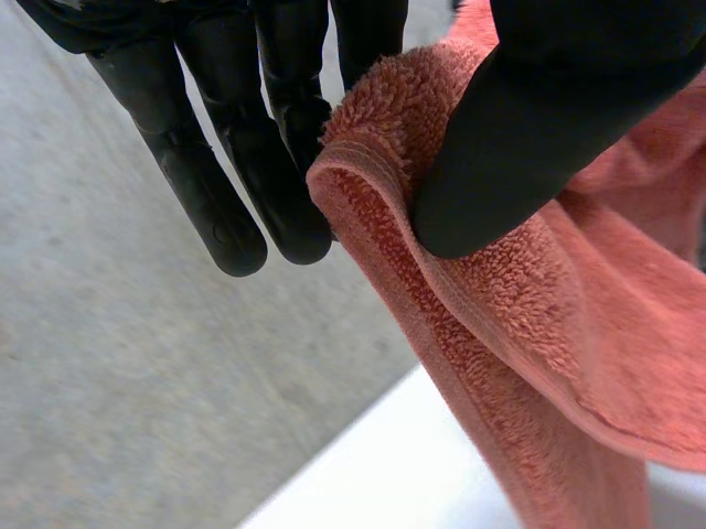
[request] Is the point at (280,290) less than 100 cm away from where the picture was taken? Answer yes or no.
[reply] yes
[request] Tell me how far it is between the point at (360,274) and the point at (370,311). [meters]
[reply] approximately 0.07 m
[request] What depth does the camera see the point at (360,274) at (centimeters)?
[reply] approximately 80 cm
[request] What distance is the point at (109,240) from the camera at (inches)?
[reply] approximately 25 in
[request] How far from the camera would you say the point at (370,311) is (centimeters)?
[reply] approximately 80 cm
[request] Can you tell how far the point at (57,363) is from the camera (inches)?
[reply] approximately 23 in
